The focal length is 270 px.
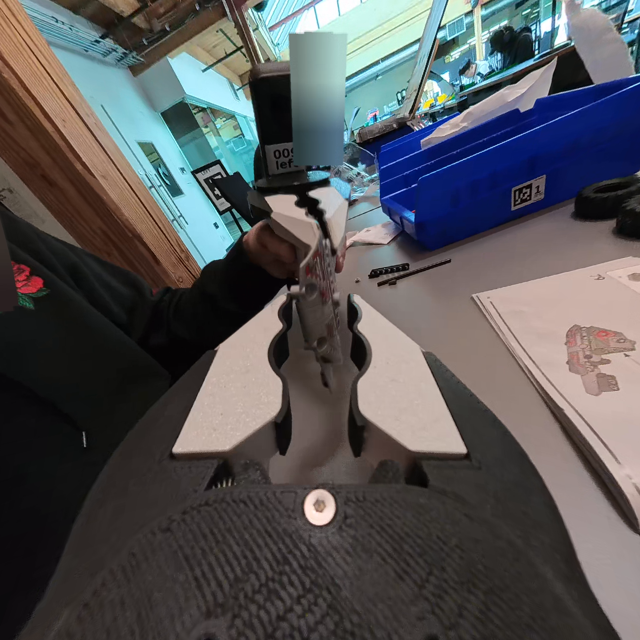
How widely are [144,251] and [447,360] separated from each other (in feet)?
2.620

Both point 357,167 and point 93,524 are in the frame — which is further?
point 357,167

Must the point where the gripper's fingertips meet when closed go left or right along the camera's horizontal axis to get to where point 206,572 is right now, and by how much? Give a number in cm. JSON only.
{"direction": "left", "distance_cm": 1.8}

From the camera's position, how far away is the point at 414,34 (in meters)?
4.580

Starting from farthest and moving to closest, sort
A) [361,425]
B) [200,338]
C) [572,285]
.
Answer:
[200,338] → [572,285] → [361,425]

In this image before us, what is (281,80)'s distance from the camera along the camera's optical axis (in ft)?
0.697

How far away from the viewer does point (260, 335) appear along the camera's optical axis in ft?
0.328

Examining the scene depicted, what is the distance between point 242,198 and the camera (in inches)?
54.67

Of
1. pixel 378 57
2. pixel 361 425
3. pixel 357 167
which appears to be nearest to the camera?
pixel 361 425

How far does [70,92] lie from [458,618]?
1.045 metres

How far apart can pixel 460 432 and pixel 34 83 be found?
0.967 m

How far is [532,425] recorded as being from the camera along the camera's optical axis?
0.159m

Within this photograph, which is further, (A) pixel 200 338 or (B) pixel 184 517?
(A) pixel 200 338

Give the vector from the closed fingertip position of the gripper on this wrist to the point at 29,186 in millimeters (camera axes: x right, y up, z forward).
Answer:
(-698, 305, 492)

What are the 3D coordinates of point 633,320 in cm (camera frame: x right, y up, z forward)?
(21.4, -0.1, 18.4)

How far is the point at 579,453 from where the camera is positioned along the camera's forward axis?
0.459 feet

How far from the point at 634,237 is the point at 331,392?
0.318 meters

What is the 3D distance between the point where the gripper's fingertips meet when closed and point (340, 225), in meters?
0.062

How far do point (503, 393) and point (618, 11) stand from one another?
13.329 ft

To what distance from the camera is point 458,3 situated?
13.918 feet

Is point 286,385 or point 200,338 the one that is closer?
point 286,385

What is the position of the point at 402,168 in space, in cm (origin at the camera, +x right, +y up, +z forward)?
(15.5, 28.3, 50.1)

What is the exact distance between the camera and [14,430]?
0.197m

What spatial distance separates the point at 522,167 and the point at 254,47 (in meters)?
5.300

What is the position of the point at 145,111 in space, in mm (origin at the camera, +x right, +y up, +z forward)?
(-2607, 3126, 4019)

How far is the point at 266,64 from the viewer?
21.3 centimetres

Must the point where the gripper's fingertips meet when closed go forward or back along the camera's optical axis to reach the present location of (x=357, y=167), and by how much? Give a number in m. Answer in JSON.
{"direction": "forward", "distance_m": 0.703}
